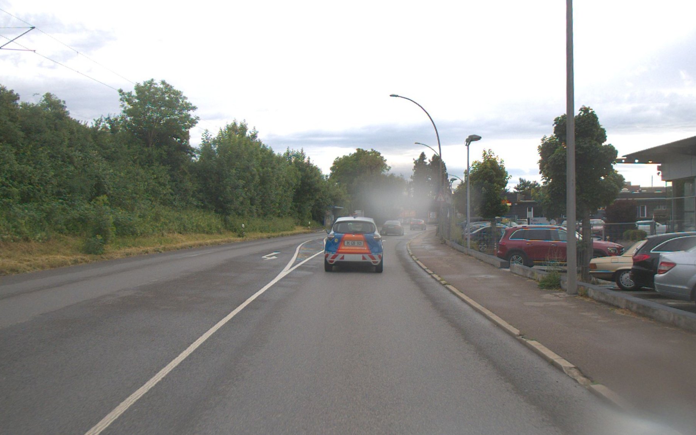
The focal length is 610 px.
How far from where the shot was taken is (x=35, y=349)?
6744mm

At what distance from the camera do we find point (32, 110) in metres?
23.0

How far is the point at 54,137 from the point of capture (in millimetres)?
25806

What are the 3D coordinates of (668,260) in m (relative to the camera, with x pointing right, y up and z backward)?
(5.99, -0.77, -11.47)

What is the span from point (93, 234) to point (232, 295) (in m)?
14.7

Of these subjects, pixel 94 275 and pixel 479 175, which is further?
pixel 479 175

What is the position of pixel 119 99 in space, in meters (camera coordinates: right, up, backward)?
(-13.63, 6.71, -36.79)

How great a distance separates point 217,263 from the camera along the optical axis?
1928 centimetres

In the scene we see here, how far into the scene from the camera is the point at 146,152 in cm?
3516

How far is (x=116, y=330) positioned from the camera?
7931 mm

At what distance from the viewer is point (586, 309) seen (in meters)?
9.99

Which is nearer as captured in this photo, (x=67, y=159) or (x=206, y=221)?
(x=67, y=159)

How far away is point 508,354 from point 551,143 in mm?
13798

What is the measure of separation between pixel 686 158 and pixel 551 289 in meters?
23.7

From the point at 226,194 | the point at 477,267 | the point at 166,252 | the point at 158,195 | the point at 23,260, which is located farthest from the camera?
the point at 226,194

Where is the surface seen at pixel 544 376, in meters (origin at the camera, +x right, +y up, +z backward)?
(1.94, -1.49, -6.06)

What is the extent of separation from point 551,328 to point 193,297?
640cm

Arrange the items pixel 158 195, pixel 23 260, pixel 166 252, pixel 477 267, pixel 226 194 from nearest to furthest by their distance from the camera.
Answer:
pixel 23 260 < pixel 477 267 < pixel 166 252 < pixel 158 195 < pixel 226 194

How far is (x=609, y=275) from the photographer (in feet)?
54.1

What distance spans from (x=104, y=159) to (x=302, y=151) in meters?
47.8

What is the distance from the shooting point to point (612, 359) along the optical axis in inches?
256

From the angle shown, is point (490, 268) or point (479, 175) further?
point (479, 175)

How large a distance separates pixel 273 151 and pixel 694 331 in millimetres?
51278
